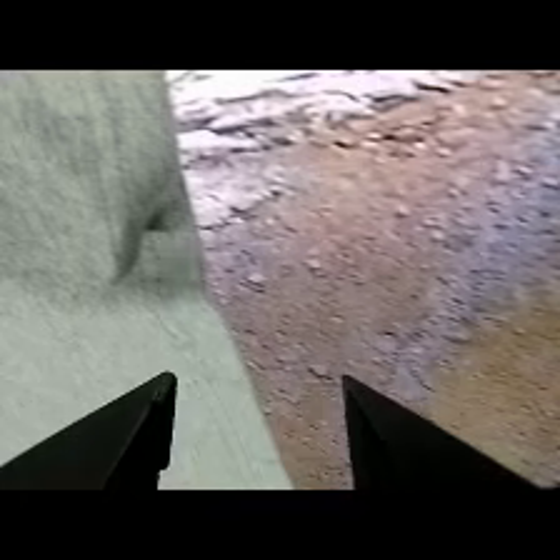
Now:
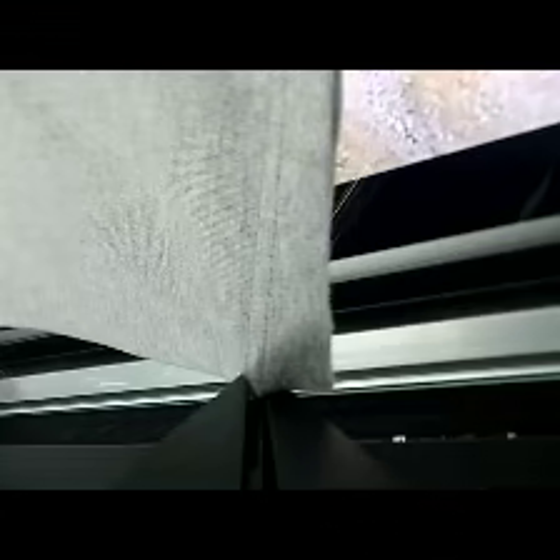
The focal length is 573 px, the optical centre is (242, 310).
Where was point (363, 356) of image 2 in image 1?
out of view
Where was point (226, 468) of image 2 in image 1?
on the gripper
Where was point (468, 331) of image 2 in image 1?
out of view
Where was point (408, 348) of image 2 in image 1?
out of view
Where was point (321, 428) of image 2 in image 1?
on the gripper
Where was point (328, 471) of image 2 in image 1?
on the gripper
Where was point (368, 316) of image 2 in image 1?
out of view
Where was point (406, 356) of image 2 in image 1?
out of view
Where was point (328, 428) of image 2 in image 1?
on the gripper
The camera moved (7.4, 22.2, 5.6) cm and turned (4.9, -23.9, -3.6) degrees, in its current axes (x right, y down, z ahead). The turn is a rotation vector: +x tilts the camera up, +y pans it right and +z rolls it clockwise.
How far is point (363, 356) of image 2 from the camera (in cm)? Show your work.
Same point in image 1: out of view, so can't triangulate
Depth ≈ 30.9 cm
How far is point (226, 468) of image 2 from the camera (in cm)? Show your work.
Same point in image 1: it moves with the camera, so can't triangulate
Depth ≈ 10.8 cm
